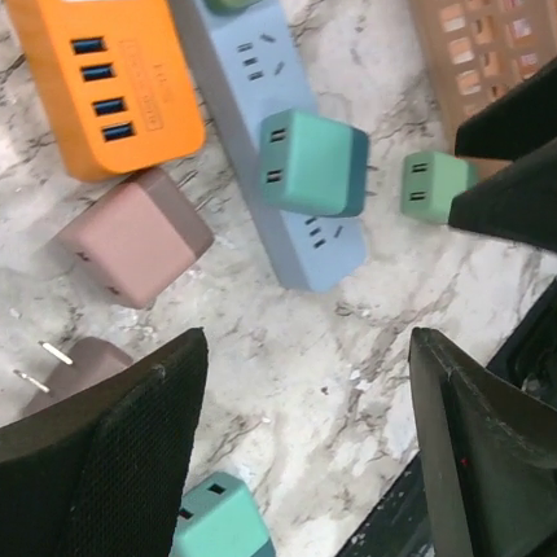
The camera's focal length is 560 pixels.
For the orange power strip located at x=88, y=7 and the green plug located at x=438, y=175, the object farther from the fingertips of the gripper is the green plug.
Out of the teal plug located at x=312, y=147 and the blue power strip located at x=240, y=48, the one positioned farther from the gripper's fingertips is the blue power strip.
